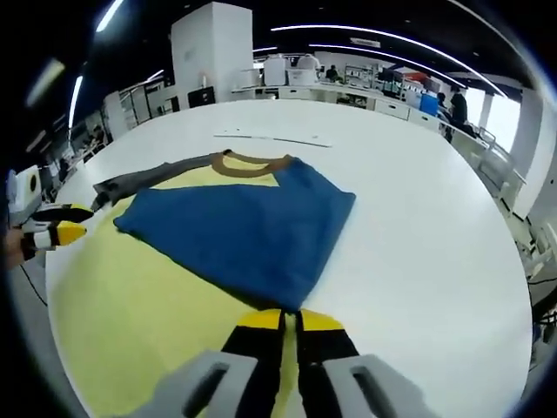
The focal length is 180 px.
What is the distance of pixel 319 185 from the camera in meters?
0.220

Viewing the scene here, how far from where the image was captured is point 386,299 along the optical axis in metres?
0.123

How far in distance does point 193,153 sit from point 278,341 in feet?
1.252

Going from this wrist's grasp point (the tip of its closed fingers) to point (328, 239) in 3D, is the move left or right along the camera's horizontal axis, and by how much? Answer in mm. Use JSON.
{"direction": "right", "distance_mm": 25}

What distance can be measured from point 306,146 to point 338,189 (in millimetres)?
152

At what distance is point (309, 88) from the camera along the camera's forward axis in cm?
171.0

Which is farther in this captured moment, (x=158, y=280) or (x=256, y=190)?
(x=256, y=190)

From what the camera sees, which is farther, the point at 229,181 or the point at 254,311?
the point at 229,181

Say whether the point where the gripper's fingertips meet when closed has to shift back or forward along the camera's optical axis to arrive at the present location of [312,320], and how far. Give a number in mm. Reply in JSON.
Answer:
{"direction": "back", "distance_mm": 37}

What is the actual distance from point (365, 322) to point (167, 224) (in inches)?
8.55

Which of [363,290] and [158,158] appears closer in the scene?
[363,290]

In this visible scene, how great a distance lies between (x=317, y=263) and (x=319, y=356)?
85 millimetres

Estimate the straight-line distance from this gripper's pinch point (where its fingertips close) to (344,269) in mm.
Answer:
44

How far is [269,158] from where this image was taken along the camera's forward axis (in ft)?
0.919

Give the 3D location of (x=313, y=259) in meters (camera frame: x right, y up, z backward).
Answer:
(0.021, -0.029, -0.144)

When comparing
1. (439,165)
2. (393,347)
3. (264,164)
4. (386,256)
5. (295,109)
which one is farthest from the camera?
(295,109)

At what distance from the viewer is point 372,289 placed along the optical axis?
13.1 centimetres

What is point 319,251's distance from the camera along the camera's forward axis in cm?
15.0

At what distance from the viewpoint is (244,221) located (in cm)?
17.8

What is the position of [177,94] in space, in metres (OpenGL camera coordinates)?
(-1.826, 2.165, -2.079)

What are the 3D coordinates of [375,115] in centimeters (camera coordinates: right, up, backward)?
(36.7, 45.4, -60.5)

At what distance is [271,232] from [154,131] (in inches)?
34.74

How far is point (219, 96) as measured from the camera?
2.013 metres

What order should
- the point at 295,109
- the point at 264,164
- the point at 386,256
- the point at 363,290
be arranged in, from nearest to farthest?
the point at 363,290 → the point at 386,256 → the point at 264,164 → the point at 295,109

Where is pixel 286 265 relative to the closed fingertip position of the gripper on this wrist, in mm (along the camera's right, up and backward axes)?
(-12, 24, -13)

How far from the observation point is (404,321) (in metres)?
0.108

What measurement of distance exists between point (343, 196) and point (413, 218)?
9.5 cm
